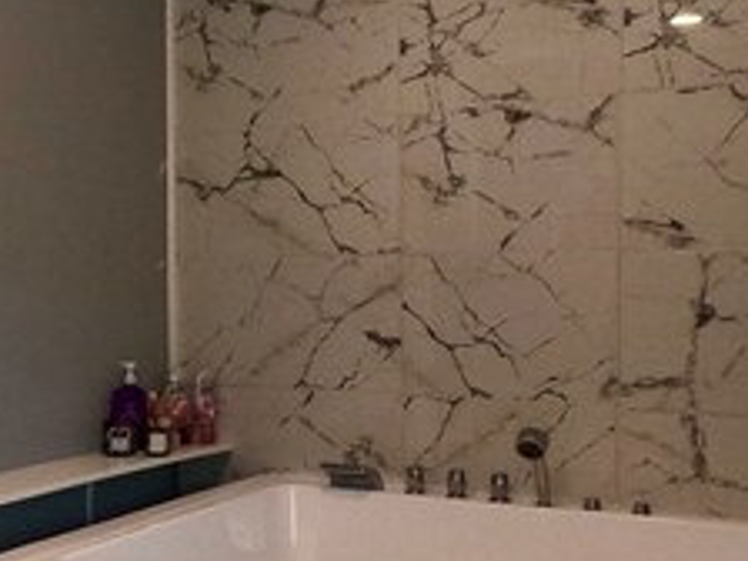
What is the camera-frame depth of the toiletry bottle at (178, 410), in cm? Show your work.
Edge pixels: (173, 368), (175, 451)
Physical span across the view ≈ 24.4 cm
Apparent span = √((175 - 173)² + (451 - 368)²) = 83 px
Focal length ≈ 990 px
Depth = focal length · physical span / apparent span = 990 · 24.4 / 83 = 291.0 cm
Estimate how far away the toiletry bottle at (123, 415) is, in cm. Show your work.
Edge pixels: (128, 361), (125, 457)
Physical span across the view ≈ 27.0 cm
Apparent span = √((128 - 125)² + (457 - 361)²) = 96 px
Depth = focal length · physical span / apparent span = 990 · 27.0 / 96 = 278.4 cm
